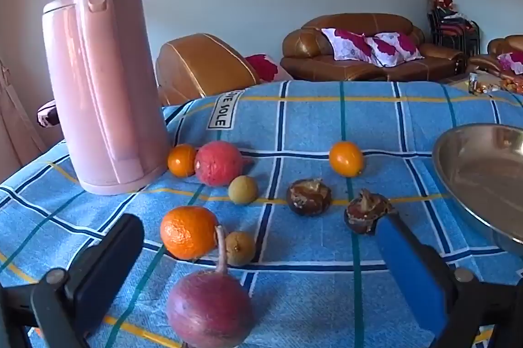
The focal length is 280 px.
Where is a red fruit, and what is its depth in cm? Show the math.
Location: (219, 163)
Edge pixels: (195, 163), (243, 163)
Apparent size = 243 - 195 = 48 px
Physical size ≈ 5.0 cm
Distance from the camera = focal length * physical size / apparent size = 280 * 5.0 / 48 = 29.2 cm
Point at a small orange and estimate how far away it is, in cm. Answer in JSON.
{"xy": [186, 227], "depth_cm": 19.7}
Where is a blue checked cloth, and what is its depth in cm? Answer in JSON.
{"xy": [336, 340], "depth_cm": 13.0}
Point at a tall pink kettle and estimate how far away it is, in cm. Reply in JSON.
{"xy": [95, 33], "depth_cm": 17.9}
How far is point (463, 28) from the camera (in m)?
2.80
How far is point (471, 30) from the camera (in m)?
2.85
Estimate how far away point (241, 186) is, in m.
0.26
